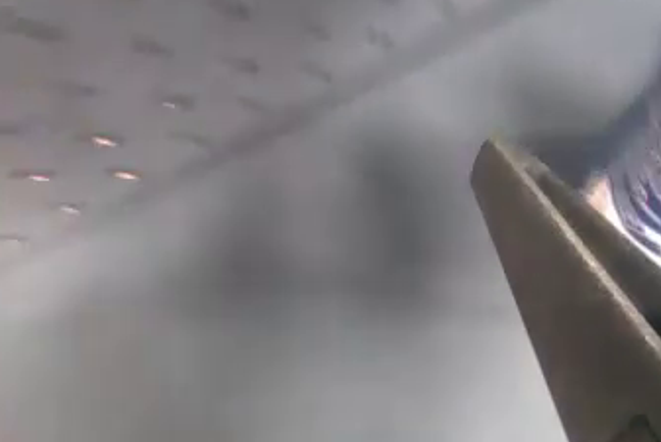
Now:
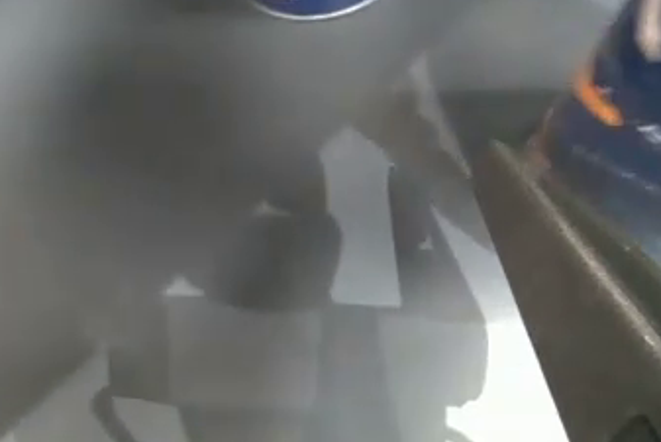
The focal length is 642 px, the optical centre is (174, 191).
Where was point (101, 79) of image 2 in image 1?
[356, 307]
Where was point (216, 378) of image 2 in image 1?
out of view
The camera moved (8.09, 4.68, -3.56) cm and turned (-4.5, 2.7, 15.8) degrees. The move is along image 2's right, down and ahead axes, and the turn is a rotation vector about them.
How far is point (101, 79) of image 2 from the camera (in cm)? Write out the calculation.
Match in image 1: (356, 307)
Lens distortion: small
Without the rotation = (356, 307) rotated by (4.5, -2.7, -15.8) degrees = (340, 207)
Disparity in x = 340 - 101 = 239 px
Pixels from centre = 340 - 174 = 166 px
Depth = (focal length * move right - pixels from centre * move ahead) / disparity = (642 * 8.09 - 166 * (-3.56)) / 239 = (5193.78 - (-590.96)) / 239 = 5784.74 / 239 = 24.2 cm
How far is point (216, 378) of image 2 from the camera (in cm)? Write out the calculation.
Match in image 1: out of view, so can't triangulate
Estimated depth: about 19.5 cm
